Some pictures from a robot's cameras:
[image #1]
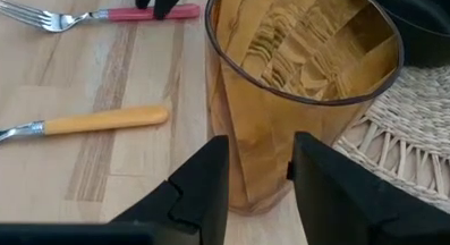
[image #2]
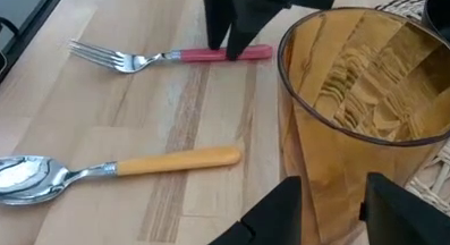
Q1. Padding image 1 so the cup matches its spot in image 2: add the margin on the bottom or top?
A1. top

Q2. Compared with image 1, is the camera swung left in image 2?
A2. yes

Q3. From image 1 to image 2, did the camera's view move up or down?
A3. up

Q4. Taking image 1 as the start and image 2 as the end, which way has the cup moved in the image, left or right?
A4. right

